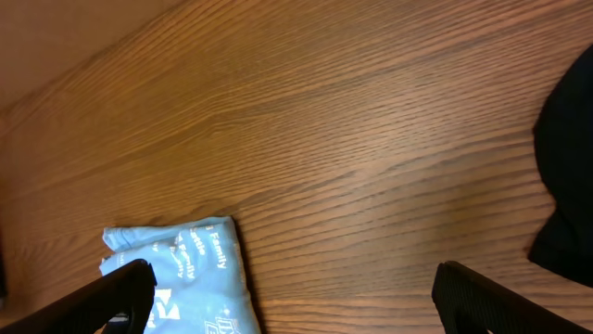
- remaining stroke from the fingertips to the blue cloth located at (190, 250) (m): 0.195
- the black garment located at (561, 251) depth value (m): 0.229
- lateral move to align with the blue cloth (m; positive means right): -0.118
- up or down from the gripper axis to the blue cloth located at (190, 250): down
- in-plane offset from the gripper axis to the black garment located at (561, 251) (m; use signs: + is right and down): [0.205, 0.084]
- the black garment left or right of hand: right
